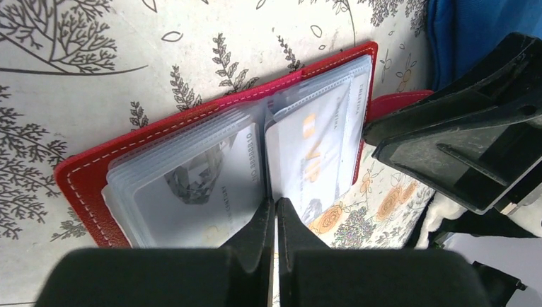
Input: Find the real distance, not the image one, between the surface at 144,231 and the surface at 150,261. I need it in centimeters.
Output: 7.9
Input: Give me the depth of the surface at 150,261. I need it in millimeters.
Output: 33
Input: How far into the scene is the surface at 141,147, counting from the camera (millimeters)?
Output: 106
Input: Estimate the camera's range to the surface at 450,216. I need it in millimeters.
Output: 419
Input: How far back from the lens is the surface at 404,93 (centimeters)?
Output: 21.6
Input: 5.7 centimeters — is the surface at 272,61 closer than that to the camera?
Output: No
